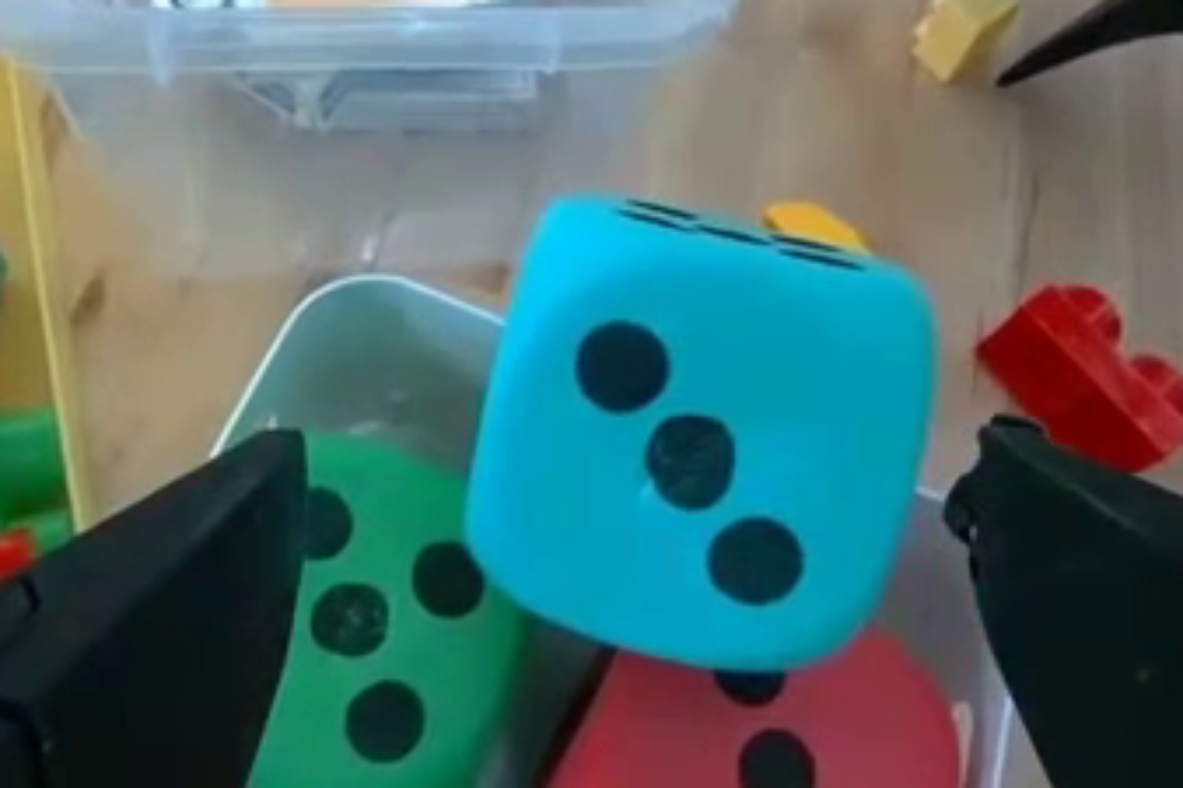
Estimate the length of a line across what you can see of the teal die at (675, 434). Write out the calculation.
Actual span ~ 7.9 cm
Endpoints: (493, 389), (910, 493)
Span in the image = sqrt((910 - 493)**2 + (493 - 389)**2) = 430 px
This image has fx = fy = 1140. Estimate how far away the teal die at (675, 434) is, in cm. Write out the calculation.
Distance from the camera = focal length * actual span / span in the image = 1140 * 7.9 / 430 = 20.9 cm
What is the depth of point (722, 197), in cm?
42.2
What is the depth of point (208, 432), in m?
0.36
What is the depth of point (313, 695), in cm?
24.6
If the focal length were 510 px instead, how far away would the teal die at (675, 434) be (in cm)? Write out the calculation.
Distance from the camera = focal length * actual span / span in the image = 510 * 7.9 / 430 = 9.4 cm
